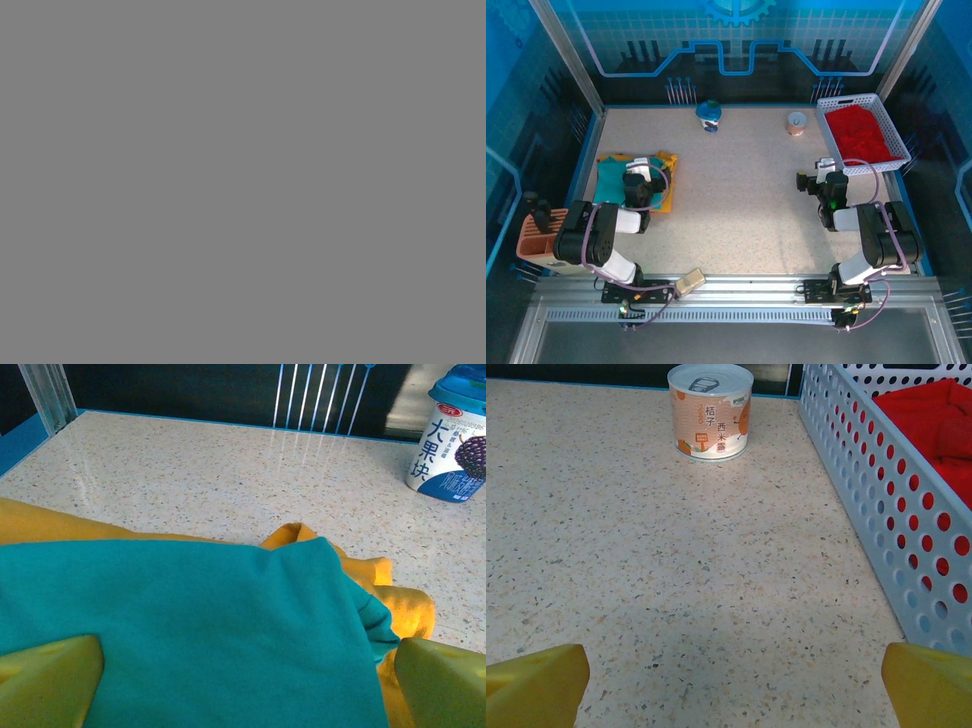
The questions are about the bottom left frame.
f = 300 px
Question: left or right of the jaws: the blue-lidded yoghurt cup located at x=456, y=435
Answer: right

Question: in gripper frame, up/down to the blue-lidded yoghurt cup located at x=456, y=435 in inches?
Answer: 1.6 inches up

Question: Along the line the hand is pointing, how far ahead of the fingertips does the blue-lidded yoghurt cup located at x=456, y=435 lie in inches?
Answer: 8.3 inches

